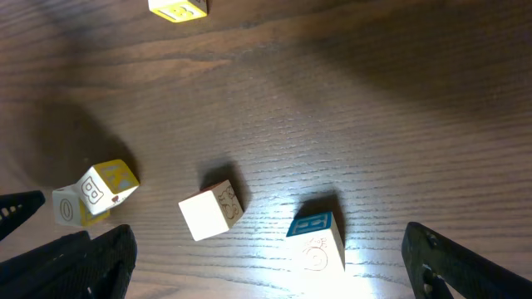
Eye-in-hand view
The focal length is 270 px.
### Estimate the block at (211, 210)'s real width, not how big it looks in the image. (Unit: inches)
1.6 inches.

### how far away is the block at (211, 210) from the camera in this shot
(Unit: inches)
7.2 inches.

